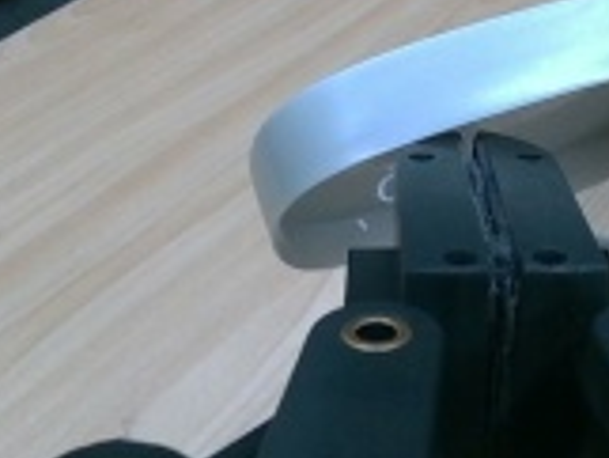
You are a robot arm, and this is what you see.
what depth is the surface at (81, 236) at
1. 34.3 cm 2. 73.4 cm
1

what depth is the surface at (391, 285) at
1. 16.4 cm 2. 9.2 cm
2

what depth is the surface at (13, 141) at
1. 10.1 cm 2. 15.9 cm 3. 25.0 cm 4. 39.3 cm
4

